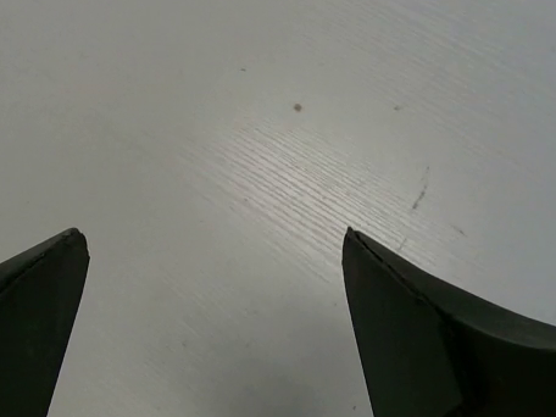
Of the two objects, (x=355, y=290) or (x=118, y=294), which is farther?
(x=118, y=294)

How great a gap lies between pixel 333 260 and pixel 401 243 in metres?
0.049

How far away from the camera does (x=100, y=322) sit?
365mm

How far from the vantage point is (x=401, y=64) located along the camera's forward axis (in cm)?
36.6

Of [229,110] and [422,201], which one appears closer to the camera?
[422,201]

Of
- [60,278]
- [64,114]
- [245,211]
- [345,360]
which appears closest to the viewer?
[60,278]

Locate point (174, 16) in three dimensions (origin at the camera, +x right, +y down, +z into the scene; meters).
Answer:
(-0.088, -0.165, 0.397)

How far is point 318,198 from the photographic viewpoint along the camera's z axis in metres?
0.359

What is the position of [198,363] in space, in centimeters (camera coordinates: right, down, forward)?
(-5.9, 11.4, 35.1)

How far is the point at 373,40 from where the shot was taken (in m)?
0.371

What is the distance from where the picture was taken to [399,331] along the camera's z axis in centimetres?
10.4

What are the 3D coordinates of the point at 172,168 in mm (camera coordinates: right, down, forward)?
(-85, -32, 376)

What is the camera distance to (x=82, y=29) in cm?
40.7

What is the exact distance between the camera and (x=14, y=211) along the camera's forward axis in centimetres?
38.8

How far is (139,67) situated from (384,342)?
348 mm

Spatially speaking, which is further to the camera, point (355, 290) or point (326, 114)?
point (326, 114)

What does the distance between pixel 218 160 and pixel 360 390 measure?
0.195m

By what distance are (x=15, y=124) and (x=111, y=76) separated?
99 mm

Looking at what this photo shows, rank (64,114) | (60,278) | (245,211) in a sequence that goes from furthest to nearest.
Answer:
(64,114)
(245,211)
(60,278)

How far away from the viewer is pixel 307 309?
0.348 metres

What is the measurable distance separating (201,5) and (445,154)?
0.760 feet

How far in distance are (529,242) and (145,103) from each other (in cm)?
30.5

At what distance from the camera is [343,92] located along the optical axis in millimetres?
368
